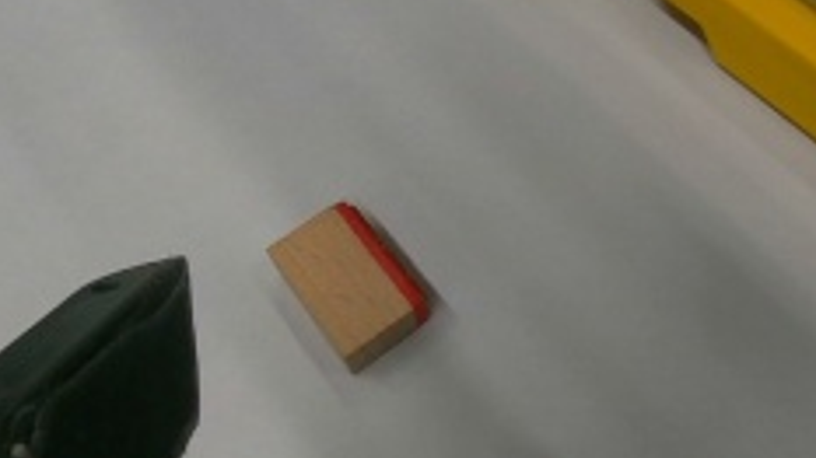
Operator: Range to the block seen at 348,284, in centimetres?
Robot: 18.2 centimetres
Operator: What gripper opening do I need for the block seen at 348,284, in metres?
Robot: 0.026 metres
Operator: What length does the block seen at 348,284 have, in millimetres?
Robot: 37 millimetres
